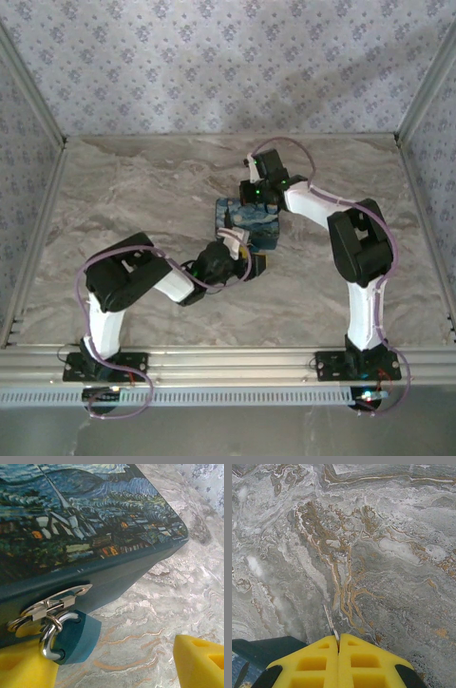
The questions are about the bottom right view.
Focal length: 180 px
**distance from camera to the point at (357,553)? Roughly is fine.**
Estimated at 18 cm.

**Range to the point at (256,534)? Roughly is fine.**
Around 22 cm.

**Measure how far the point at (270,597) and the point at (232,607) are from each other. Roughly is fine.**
About 5 cm.

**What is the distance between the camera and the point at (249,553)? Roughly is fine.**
It's roughly 21 cm from the lens.

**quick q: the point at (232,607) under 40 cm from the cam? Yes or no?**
Yes

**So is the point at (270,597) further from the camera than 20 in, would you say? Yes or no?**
No

